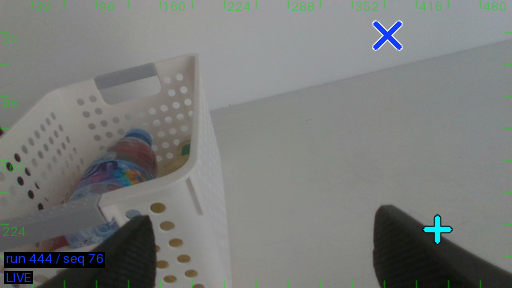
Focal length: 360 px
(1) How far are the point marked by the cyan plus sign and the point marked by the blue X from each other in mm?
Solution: 389 millimetres
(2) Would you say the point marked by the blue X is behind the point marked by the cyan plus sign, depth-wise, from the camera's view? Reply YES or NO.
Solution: YES
